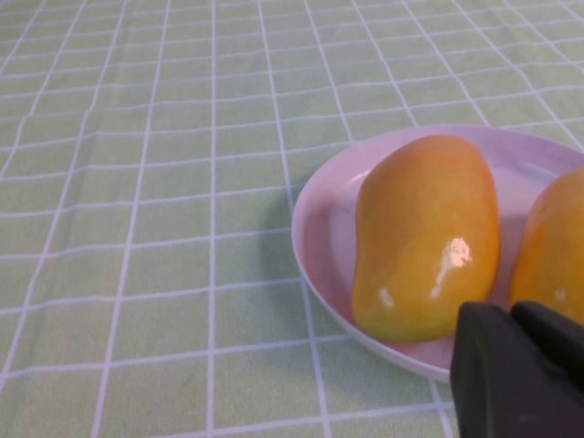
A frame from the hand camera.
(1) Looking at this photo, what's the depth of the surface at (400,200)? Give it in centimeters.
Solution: 24.6 cm
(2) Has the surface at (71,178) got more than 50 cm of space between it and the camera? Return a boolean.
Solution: False
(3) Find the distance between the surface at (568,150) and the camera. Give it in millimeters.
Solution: 327 mm
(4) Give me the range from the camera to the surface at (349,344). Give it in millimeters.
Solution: 260 mm
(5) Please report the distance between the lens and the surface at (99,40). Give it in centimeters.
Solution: 53.7 cm
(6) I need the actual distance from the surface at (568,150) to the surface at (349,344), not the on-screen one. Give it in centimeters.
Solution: 18.1 cm
